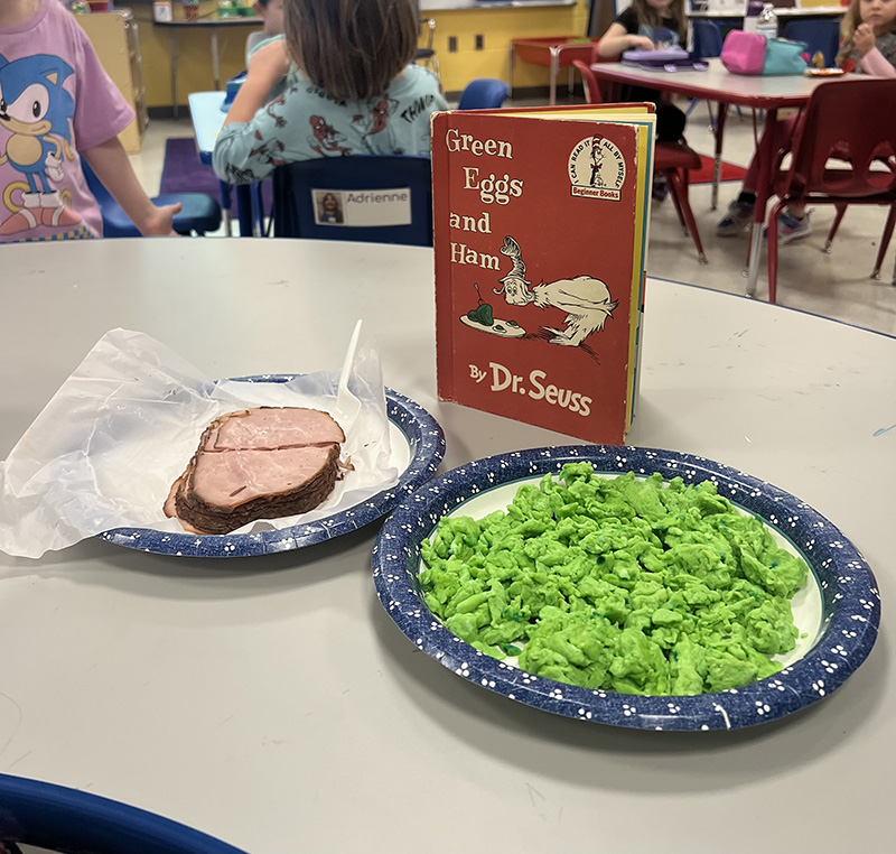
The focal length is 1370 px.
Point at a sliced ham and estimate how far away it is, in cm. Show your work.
Location: (257, 467)
Edge pixels: (165, 510), (342, 432)
Size in pixels = sqrt((342 - 165)^2 + (510 - 432)^2) = 193 px
Physical size: about 12.8 cm
Depth = focal length * physical size / size in pixels = 1370 * 12.8 / 193 = 90.9 cm
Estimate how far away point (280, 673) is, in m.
0.785
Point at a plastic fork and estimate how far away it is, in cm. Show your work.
Location: (343, 390)
Edge pixels: (344, 429), (358, 321)
Size in pixels = sqrt((358 - 344)^2 + (429 - 321)^2) = 109 px
Physical size: about 8.0 cm
Depth = focal length * physical size / size in pixels = 1370 * 8.0 / 109 = 100.6 cm
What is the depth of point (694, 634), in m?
0.770
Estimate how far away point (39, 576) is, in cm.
85.8
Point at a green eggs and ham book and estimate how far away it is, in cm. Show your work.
Location: (543, 262)
Edge pixels: (540, 108), (547, 427)
Size in pixels = sqrt((547 - 540)^2 + (427 - 108)^2) = 319 px
Physical size: about 22.5 cm
Depth = focal length * physical size / size in pixels = 1370 * 22.5 / 319 = 96.6 cm
